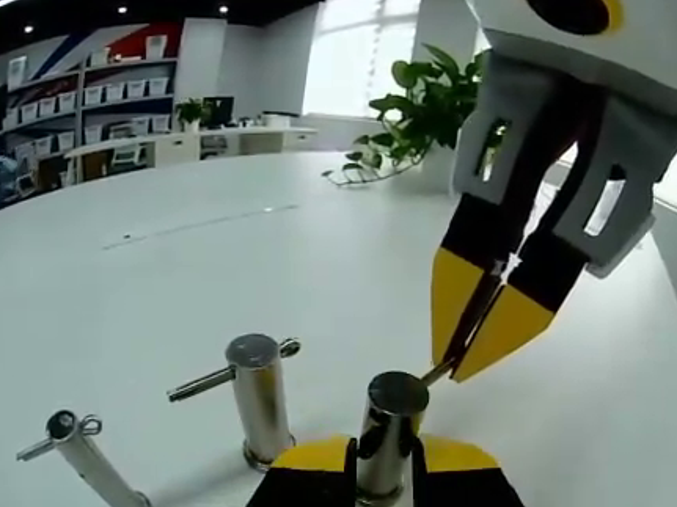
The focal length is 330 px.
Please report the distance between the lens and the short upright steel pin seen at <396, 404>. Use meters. 0.092 m
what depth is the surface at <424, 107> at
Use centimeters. 68.3 cm
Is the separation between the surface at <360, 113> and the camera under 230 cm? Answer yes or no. no
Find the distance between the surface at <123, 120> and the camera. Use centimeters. 395.6 cm
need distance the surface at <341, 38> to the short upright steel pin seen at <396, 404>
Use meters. 4.385 m
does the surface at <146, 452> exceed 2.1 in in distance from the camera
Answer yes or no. yes
